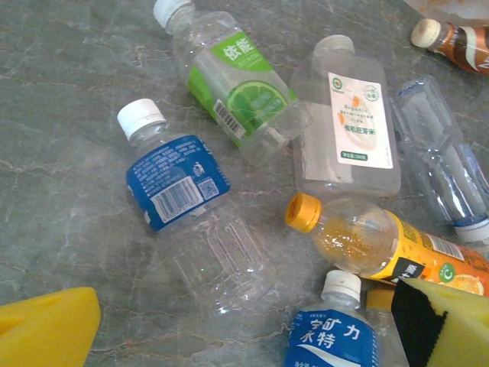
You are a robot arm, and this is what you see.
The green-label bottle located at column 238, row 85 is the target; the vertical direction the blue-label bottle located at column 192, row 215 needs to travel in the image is up.
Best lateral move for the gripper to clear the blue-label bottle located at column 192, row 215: right.
